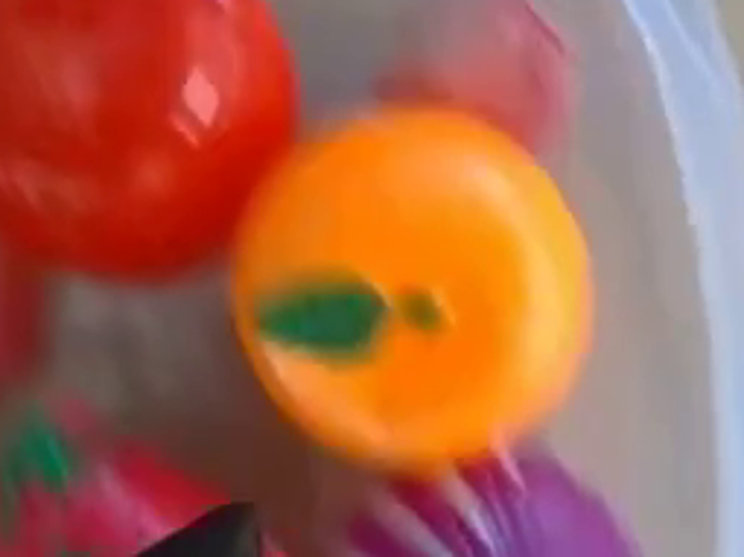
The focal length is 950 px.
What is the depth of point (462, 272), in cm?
12.6
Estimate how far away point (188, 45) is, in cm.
12.3
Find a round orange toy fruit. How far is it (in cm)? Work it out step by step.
Pixel: (412, 272)
Opposite edges: (336, 129), (487, 447)
Apparent size = sqrt((487 - 336)^2 + (447 - 129)^2) = 352 px
Actual size: about 4.9 cm
Depth = focal length * actual size / apparent size = 950 * 4.9 / 352 = 13.2 cm
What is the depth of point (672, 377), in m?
0.18
